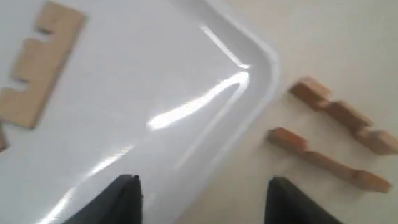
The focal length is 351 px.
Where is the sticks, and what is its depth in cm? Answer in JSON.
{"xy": [329, 160], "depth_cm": 22.4}
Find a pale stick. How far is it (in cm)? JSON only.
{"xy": [41, 62], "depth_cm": 21.4}
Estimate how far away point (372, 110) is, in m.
0.234
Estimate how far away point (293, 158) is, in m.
0.224
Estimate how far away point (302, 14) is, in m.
0.239
